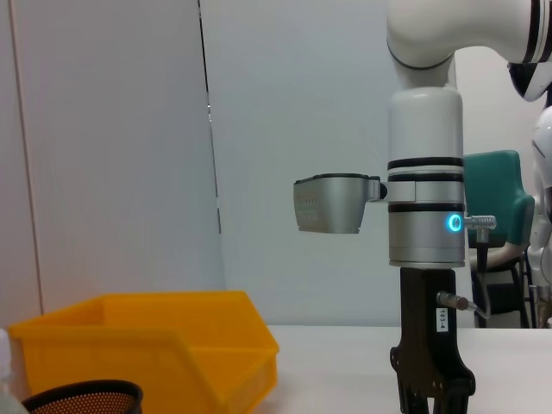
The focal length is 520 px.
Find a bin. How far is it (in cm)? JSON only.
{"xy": [147, 346], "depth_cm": 44.3}
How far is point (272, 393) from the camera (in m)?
0.589
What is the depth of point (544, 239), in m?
2.091
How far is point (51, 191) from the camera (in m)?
0.558
